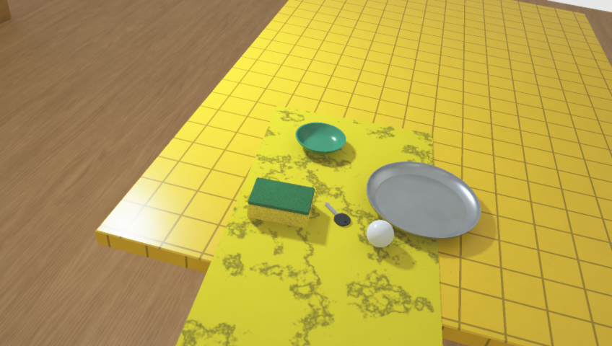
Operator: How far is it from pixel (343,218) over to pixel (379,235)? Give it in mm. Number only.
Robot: 79
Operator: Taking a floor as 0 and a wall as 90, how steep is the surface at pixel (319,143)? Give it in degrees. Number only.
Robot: 0
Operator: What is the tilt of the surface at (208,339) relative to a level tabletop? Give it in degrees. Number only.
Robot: 0
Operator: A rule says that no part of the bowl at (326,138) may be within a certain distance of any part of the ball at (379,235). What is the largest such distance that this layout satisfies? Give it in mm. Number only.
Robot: 184
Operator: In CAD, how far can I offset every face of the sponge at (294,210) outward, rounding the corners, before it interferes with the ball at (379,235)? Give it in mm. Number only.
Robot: 88
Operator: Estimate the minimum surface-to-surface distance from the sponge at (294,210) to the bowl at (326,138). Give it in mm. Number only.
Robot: 114
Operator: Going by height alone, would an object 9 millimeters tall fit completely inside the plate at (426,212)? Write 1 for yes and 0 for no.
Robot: 1
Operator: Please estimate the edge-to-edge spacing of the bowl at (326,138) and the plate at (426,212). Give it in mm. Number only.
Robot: 78
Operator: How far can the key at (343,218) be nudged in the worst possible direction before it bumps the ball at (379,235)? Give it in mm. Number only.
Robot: 36
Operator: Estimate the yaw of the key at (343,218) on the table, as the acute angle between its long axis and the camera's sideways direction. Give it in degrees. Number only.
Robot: 56
